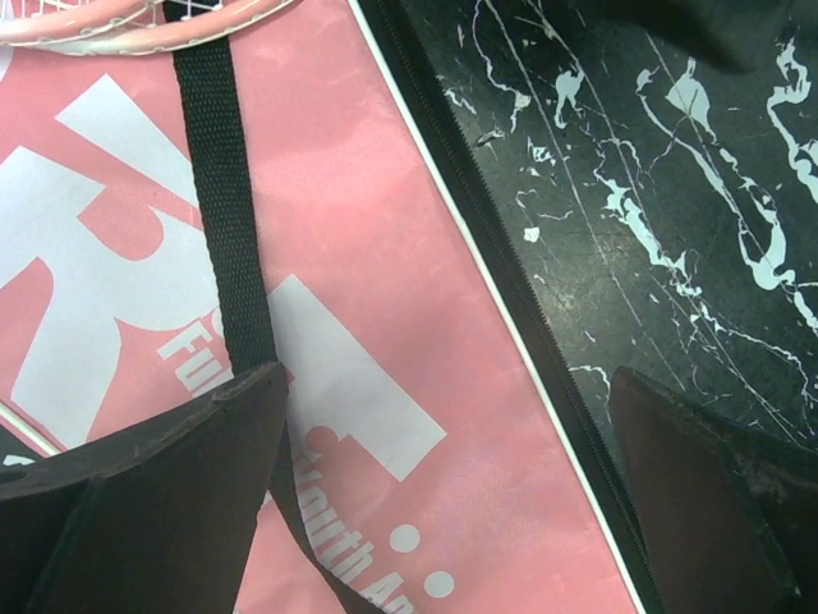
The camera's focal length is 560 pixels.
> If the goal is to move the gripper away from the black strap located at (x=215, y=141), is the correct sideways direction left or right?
right
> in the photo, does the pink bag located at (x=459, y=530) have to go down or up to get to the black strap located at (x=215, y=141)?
up
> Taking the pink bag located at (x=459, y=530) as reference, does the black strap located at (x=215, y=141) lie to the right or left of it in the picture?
left
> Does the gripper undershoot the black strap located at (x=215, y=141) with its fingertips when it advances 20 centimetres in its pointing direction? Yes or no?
No
